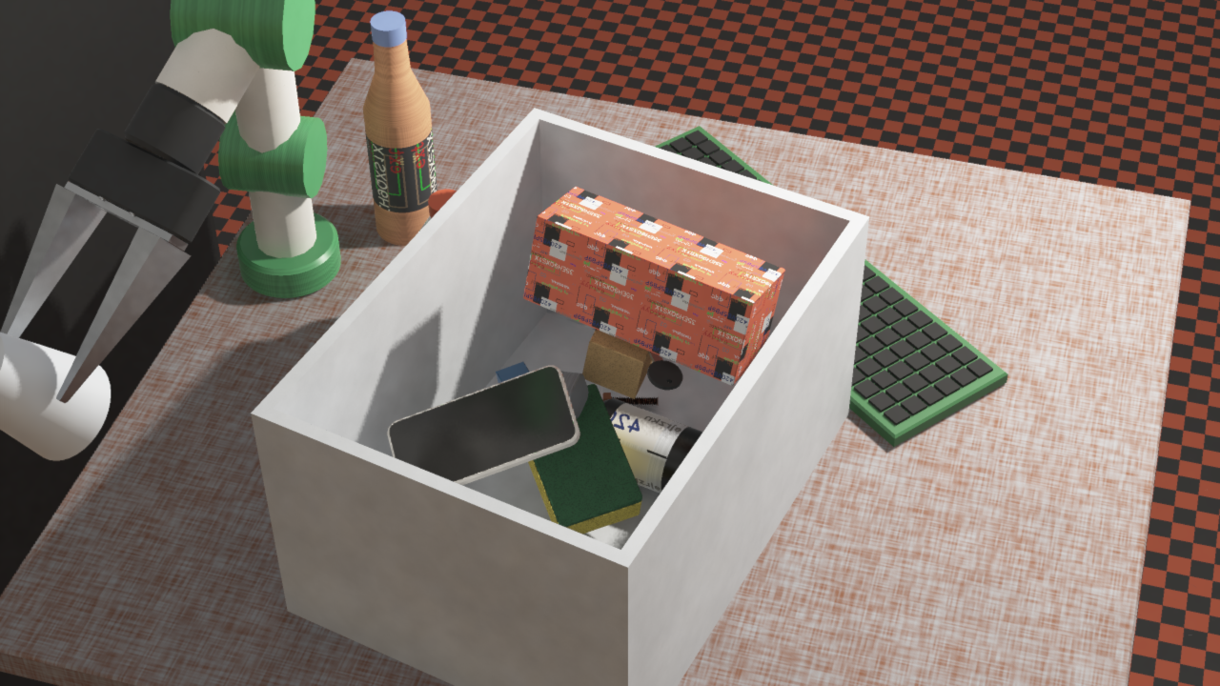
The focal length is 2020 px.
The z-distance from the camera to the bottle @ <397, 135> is 1.79m.
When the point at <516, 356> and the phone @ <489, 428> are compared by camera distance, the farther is the point at <516, 356>.
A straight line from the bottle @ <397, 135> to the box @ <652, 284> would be 0.38m long.
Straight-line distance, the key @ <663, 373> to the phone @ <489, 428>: 0.14m.
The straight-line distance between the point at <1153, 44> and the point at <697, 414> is 2.04m.
